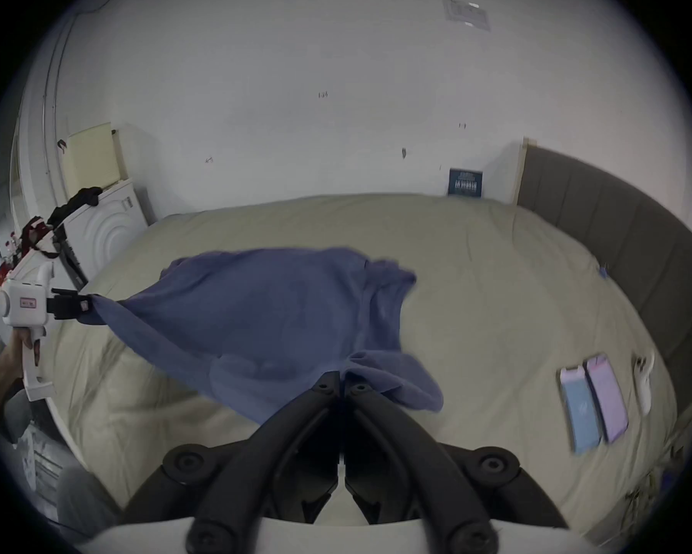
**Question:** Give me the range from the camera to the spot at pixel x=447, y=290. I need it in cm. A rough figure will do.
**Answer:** approx. 37 centimetres

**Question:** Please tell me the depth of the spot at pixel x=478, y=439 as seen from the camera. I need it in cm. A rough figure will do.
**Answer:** approx. 18 centimetres

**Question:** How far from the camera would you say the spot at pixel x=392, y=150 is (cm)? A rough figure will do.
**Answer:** approx. 85 centimetres

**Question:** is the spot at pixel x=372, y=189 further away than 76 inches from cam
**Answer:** nope

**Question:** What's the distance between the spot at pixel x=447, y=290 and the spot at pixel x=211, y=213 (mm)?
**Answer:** approx. 1052 millimetres

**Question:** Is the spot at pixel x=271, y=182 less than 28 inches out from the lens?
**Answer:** nope

